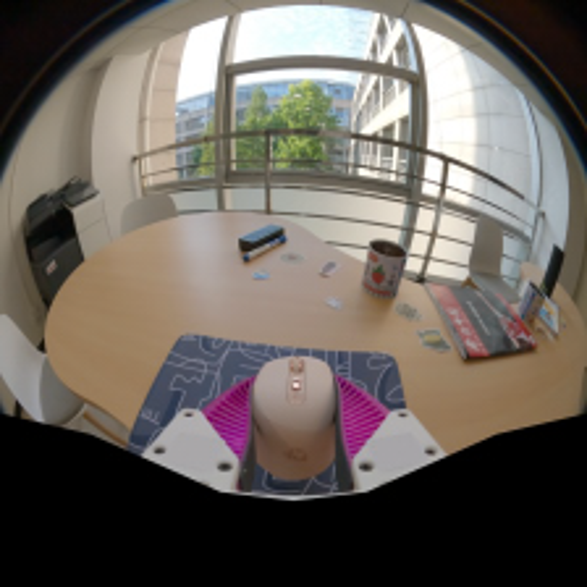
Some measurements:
In camera coordinates, the spot at pixel 410,221 has a depth of 1.56 m.
The 3D distance between the spot at pixel 336,234 and the spot at pixel 410,221 comes to 0.61 m.
Measured from the camera, the spot at pixel 279,210 is 1.71 m away.
Between the spot at pixel 336,234 and the spot at pixel 428,292, the nearer to the camera turns out to be the spot at pixel 428,292.
The camera is separated from the spot at pixel 221,383 by 0.25 m.
